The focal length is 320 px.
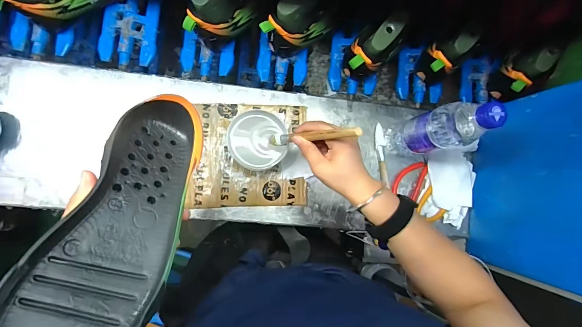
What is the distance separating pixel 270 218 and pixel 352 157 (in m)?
0.235

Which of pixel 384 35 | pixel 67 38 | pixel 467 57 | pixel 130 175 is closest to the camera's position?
pixel 130 175

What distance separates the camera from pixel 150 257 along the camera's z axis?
0.266m

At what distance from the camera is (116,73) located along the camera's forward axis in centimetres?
53.7

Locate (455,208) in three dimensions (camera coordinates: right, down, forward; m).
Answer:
(0.311, 0.085, 0.594)

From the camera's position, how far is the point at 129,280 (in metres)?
0.251

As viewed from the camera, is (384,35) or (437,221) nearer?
(384,35)

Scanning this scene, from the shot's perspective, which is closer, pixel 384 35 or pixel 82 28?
pixel 384 35

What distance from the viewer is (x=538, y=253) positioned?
1.736 feet

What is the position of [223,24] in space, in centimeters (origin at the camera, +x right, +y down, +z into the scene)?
(-11.3, -23.4, 53.2)

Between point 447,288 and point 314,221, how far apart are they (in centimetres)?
25.9

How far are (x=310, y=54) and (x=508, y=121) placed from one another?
0.417m

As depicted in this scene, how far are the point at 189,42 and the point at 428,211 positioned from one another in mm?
558

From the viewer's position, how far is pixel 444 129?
0.453 m

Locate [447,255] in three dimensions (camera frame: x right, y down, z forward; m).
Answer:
(0.182, 0.107, 0.367)

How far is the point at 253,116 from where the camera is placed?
50.2cm

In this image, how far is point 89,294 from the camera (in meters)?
0.232

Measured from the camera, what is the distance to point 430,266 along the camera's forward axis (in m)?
0.367

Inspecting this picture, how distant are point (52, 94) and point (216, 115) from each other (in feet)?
0.897

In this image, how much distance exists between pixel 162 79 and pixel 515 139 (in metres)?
0.621

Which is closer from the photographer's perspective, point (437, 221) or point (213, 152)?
point (213, 152)

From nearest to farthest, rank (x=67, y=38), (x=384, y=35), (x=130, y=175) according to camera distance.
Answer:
(x=130, y=175)
(x=384, y=35)
(x=67, y=38)

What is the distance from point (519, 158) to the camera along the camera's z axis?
0.544m
